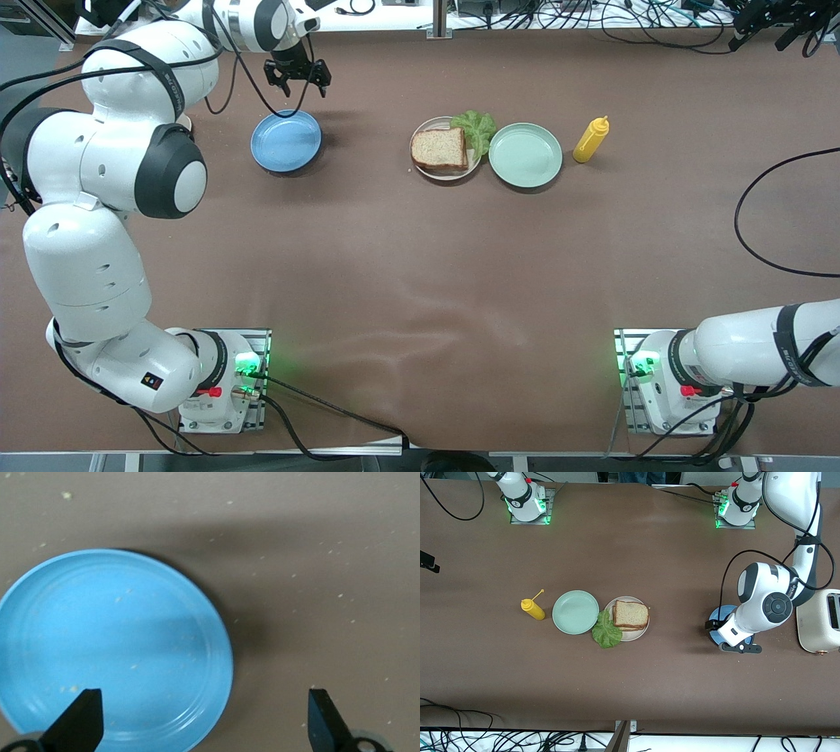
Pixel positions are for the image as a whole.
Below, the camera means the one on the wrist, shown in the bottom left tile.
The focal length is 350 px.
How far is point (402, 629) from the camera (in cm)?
31.7
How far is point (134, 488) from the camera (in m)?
0.281
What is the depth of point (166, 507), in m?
0.286
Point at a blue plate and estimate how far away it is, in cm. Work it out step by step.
Location: (109, 650)
Endpoints: (0, 601), (221, 716)
Apparent size = sqrt((221 - 0)^2 + (716 - 601)^2) = 249 px
True size: about 20.2 cm
Depth = focal length * true size / apparent size = 350 * 20.2 / 249 = 28.4 cm
